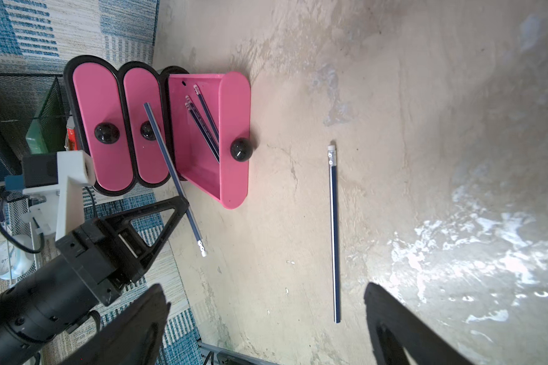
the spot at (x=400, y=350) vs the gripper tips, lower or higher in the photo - Lower
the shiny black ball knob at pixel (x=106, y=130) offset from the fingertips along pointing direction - 243mm
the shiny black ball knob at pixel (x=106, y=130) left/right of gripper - Left
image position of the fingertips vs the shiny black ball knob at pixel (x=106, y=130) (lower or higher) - Lower
